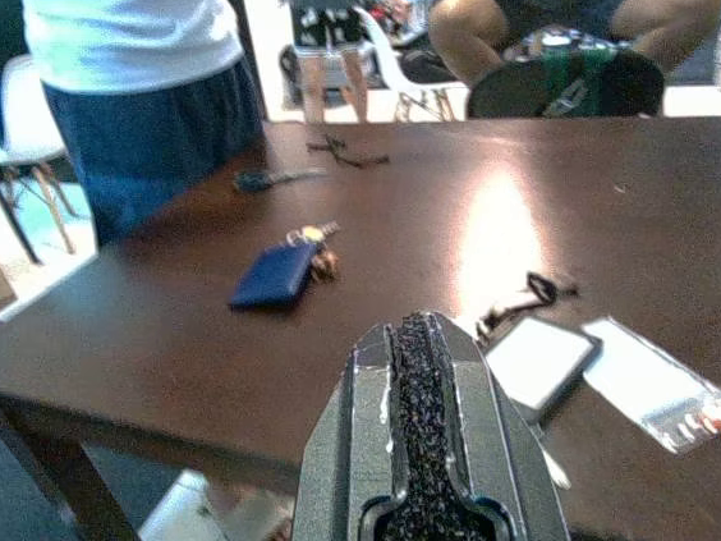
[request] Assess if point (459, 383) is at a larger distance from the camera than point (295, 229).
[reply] no
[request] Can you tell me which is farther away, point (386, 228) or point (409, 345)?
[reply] Probably point (386, 228).
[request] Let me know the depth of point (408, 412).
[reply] That's 77 mm.
